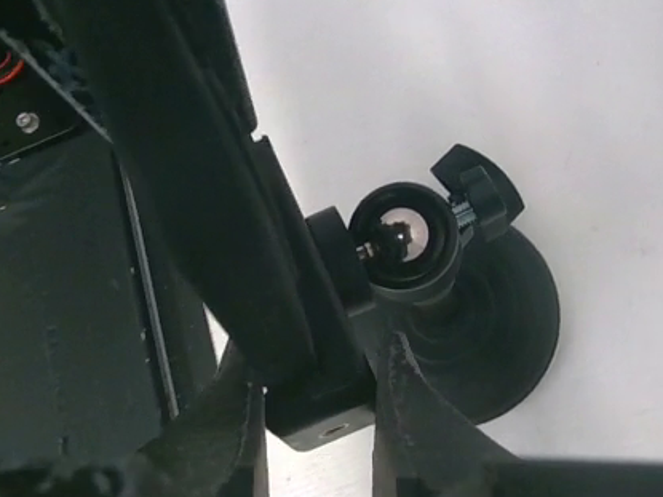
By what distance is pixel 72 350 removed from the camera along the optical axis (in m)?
0.361

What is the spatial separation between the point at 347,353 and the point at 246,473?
0.115 ft

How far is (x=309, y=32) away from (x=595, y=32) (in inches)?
6.36

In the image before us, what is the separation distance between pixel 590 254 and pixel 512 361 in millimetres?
67

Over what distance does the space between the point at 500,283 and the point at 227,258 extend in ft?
0.768

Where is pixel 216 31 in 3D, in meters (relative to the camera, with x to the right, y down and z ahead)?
(-0.015, -0.029, 0.084)

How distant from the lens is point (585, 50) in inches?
13.20

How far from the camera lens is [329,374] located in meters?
0.114

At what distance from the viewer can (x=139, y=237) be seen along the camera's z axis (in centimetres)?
37.5

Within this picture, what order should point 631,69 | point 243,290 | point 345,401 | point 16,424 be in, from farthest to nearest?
point 16,424 → point 631,69 → point 345,401 → point 243,290

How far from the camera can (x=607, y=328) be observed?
0.297m

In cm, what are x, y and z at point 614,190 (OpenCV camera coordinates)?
(14.2, -2.9, 31.3)

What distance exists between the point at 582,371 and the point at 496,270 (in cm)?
6.3

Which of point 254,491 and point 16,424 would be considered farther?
point 16,424

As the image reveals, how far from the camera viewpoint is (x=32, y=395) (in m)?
0.360

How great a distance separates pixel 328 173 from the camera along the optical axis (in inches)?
13.90

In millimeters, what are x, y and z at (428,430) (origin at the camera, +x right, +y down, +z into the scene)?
(14, 26, 88)

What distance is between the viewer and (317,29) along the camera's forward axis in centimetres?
37.9

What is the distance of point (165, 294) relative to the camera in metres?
0.361

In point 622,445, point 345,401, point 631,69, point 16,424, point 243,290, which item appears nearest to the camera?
point 243,290

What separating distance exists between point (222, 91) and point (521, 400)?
0.255m

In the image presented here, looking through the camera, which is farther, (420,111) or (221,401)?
(420,111)

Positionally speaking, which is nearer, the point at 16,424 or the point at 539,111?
the point at 539,111
